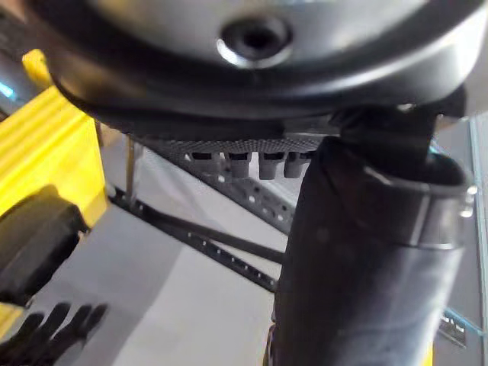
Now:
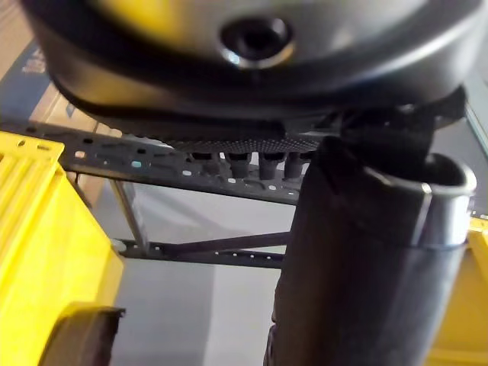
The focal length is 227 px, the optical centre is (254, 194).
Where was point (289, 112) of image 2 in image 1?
on the gripper
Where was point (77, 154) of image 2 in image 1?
hidden
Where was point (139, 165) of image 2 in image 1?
hidden
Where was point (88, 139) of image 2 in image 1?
hidden
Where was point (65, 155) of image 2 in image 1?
hidden
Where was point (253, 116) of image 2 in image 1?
on the gripper
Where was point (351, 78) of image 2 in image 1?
on the gripper
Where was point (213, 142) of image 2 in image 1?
on the gripper
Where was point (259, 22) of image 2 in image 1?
on the gripper
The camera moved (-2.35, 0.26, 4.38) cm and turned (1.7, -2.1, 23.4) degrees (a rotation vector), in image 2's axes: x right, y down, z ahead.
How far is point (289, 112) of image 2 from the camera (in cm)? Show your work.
Match in image 1: it moves with the camera, so can't triangulate
Estimated depth ≈ 4.9 cm
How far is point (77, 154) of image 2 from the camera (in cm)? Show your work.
Match in image 1: hidden, so can't triangulate
Estimated depth ≈ 24.8 cm
